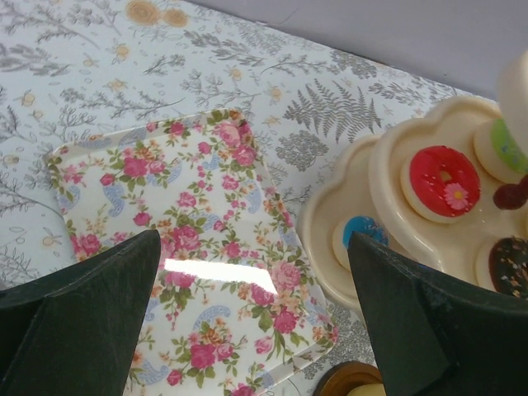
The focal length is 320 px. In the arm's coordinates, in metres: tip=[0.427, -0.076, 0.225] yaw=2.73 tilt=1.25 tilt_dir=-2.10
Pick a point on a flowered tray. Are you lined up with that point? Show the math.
Flowered tray: pixel (190, 248)
Spot straight below the gripper: (189, 282)
Offset right in the image ~ -0.001 m
Offset up in the image ~ 0.033 m
Image right, in the arm's axes = (cos(yaw), sin(yaw)) = (cos(2.73), sin(2.73)) = (-0.916, 0.400)
Image up, in the arm's axes = (-sin(yaw), cos(yaw)) = (-0.400, -0.916)
Move = offset right * image right + offset up * image up = -0.001 * (-0.916, 0.400) + 0.033 * (-0.400, -0.916) = (-0.012, -0.031) m
Target = tip + move = (0.427, -0.076) + (-0.012, -0.031) = (0.415, -0.107) m
Distance to move = sqrt((-0.012)**2 + (-0.031)**2) = 0.033 m
Lined up (within 0.02 m)? 0.033 >= 0.02, so no
